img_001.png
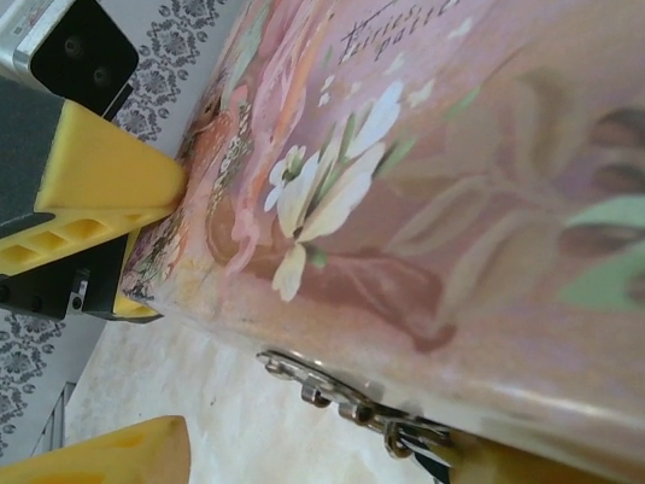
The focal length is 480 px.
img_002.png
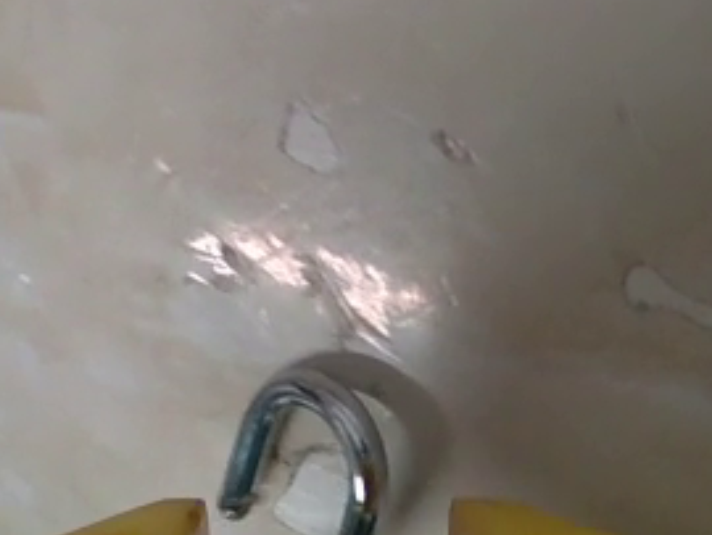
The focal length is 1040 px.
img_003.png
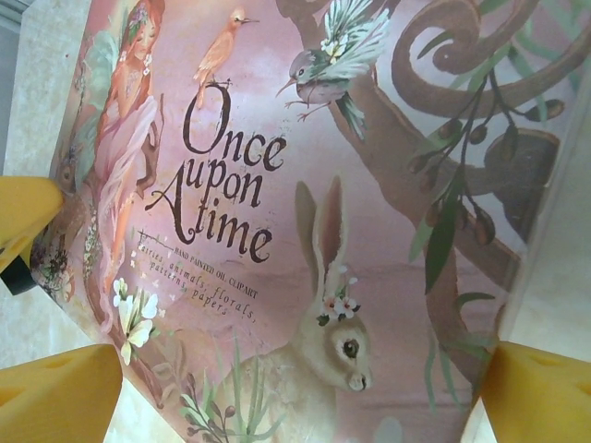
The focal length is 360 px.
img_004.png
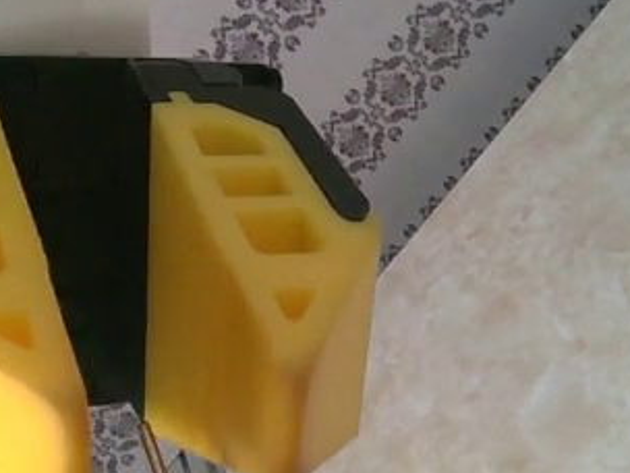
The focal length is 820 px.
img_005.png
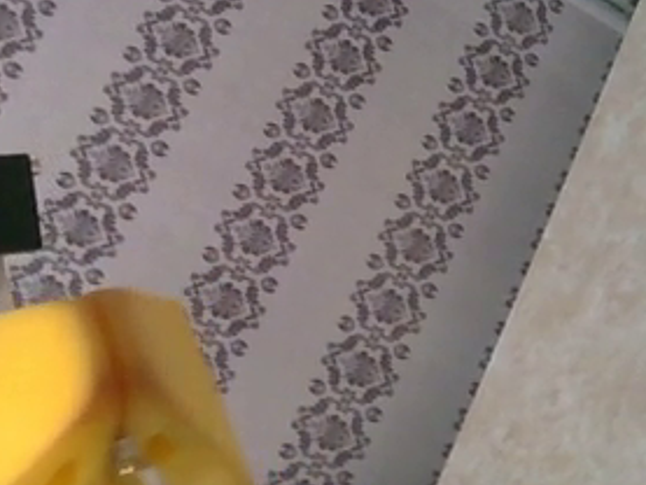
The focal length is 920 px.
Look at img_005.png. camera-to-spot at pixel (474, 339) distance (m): 0.834
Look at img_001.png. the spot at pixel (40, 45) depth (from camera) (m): 0.183
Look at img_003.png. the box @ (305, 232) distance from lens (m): 0.101
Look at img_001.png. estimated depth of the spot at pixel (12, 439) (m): 0.623
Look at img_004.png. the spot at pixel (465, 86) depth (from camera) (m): 0.802
